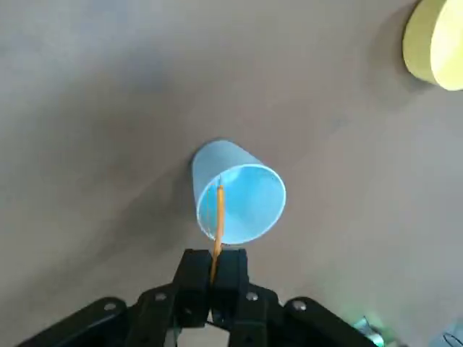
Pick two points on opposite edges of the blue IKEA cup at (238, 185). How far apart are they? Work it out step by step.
Actual size ≈ 9.6 cm
Edges: (232, 142), (246, 242)
Apparent size = √((246 - 232)² + (242 - 142)²) = 101 px
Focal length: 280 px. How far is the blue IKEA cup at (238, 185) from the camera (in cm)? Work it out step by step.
Depth = focal length · actual size / apparent size = 280 · 9.6 / 101 = 26.6 cm
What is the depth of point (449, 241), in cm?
54.6
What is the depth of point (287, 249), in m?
0.387
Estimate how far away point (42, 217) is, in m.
0.254
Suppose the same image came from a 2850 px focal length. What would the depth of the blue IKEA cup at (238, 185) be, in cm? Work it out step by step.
Depth = focal length · actual size / apparent size = 2850 · 9.6 / 101 = 270.9 cm
